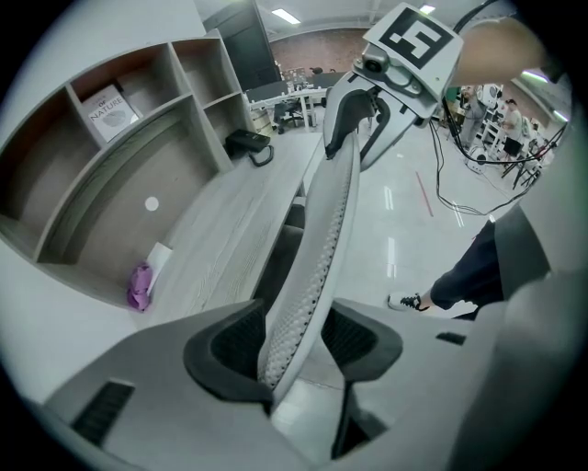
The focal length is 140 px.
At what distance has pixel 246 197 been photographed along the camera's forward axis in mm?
423

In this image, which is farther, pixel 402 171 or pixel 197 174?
pixel 402 171

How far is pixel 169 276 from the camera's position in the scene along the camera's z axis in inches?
12.41

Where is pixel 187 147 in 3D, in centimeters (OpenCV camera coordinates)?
(-43.1, -34.4, 43.6)

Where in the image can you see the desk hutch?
(138, 138)

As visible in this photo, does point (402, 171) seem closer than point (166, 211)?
No

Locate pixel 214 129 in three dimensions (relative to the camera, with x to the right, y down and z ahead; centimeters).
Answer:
(-37.9, -49.3, 52.6)

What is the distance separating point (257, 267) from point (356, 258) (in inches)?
35.67

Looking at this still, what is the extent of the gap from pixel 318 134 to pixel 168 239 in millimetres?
789

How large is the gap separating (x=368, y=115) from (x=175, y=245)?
0.604 meters

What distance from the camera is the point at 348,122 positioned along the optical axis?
15.1 centimetres

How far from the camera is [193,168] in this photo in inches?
19.14

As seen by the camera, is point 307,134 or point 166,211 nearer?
point 166,211

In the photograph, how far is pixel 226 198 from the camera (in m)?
0.447

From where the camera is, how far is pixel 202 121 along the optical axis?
0.373 m

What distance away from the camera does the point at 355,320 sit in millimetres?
69

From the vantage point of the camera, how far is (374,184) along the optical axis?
1.336m

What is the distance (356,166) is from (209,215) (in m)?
0.455

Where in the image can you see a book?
[109, 100]
